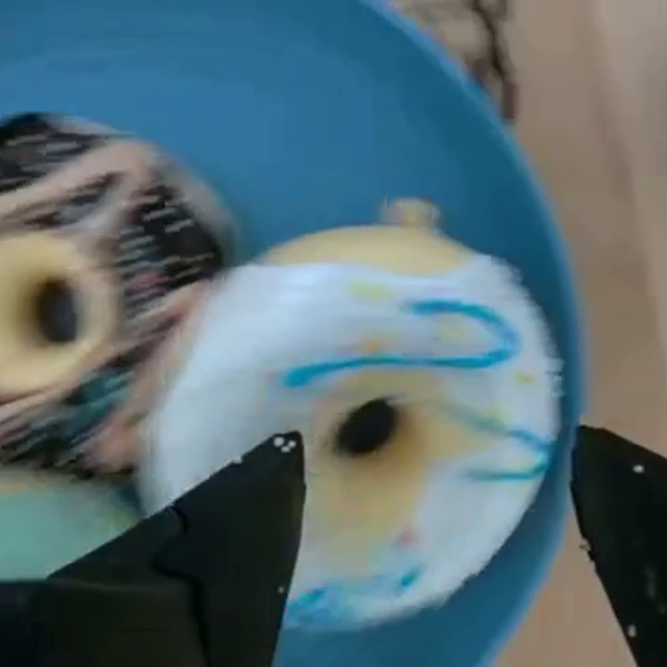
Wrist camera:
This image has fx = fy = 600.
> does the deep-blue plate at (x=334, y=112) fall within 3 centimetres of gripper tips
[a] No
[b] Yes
a
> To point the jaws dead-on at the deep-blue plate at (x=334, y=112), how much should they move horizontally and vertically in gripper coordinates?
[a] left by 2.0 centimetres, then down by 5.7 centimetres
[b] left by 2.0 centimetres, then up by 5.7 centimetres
b
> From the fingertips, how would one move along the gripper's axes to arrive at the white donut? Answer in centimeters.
Left by 1.3 centimetres, then up by 0.3 centimetres, then forward by 0.4 centimetres
